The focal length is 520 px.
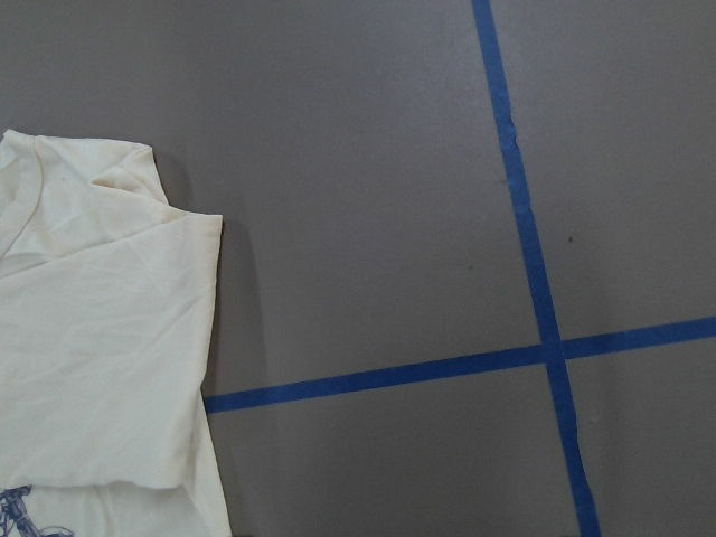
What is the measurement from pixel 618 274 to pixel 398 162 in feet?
0.438

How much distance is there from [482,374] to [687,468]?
0.108 meters

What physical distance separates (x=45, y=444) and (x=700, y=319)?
14.55 inches

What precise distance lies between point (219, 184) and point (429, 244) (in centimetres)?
13.4

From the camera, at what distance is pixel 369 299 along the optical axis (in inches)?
11.57

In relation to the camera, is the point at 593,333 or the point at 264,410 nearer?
the point at 593,333

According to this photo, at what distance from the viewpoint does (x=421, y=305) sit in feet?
0.946

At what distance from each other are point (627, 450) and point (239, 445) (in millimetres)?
207

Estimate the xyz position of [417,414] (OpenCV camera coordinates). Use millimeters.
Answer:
(32, 80, 281)

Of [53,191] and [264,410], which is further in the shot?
[53,191]

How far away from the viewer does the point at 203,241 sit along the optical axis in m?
0.301

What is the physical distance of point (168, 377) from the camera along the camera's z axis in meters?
0.292

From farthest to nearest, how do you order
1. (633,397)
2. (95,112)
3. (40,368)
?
(95,112), (40,368), (633,397)

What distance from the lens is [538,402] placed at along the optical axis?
10.68 inches

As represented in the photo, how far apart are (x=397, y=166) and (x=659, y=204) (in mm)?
141

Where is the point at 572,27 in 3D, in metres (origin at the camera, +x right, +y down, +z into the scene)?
(0.120, -0.136, 0.292)

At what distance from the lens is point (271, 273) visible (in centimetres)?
30.6

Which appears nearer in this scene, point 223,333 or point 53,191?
point 223,333

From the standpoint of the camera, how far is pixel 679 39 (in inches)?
11.06

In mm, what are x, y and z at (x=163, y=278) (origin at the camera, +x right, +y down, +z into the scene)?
(-115, 7, 304)

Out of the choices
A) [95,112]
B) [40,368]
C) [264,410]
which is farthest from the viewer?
[95,112]

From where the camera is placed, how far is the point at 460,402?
0.913 feet

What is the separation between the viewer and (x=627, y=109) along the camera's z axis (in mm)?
281
